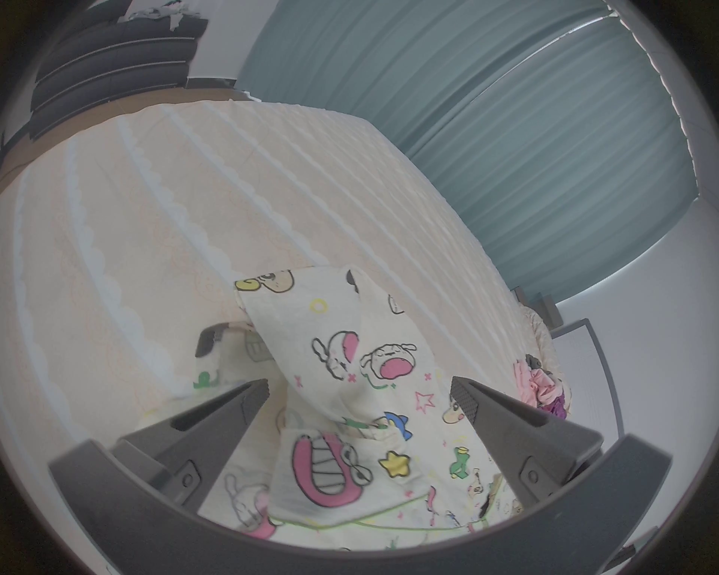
> If I'm looking through this camera, how far away is the surface at column 406, row 401 (m)? Roughly is fine. Leave out the unit.
0.16
> Tell me the distance between the camera and the surface at column 422, row 183. I need it in m. Roughly is fine. Leave out the unit.
0.70
> Depth reading at the surface at column 397, row 287 (m)? Roughly is fine. Leave out the unit.
0.25
